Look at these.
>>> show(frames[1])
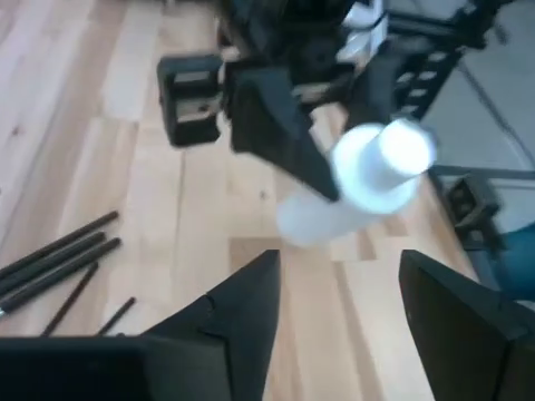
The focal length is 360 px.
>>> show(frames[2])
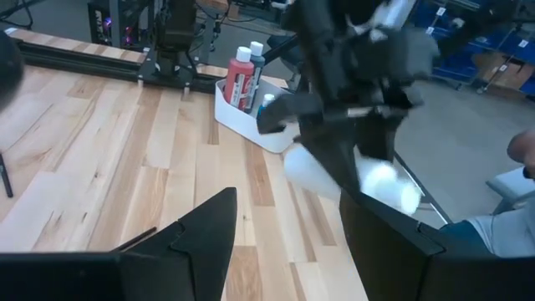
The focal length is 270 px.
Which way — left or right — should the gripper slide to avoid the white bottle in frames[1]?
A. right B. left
B.
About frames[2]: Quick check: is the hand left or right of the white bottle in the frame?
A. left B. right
A.
